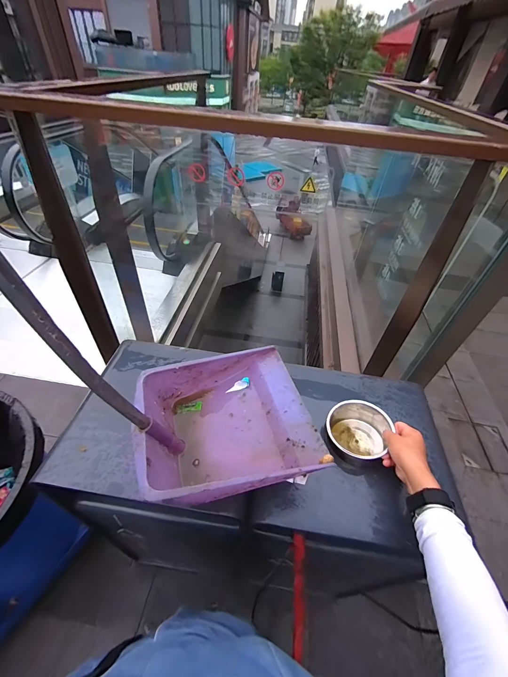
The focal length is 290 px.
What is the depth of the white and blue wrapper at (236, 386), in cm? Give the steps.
Edges: (226, 393), (249, 379)
True size ≈ 5.4 cm
Size in pixels = √((249 − 226)² + (393 − 379)²) = 27 px
Distance from the camera = focal length × true size ÷ size in pixels = 290 × 5.4 ÷ 27 = 58.0 cm
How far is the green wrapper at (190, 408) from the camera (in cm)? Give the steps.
Edges: (176, 409), (202, 405)
True size ≈ 5.2 cm
Size in pixels = √((202 − 176)² + (409 − 405)²) = 26 px
Distance from the camera = focal length × true size ÷ size in pixels = 290 × 5.2 ÷ 26 = 58.0 cm
